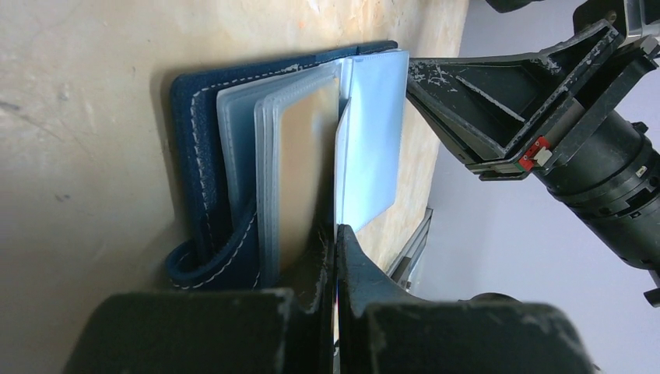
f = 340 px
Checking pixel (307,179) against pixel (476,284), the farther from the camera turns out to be pixel (476,284).
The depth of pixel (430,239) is sixty-four centimetres.
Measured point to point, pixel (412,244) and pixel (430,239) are seventeen centimetres apart.
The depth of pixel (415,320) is three centimetres.
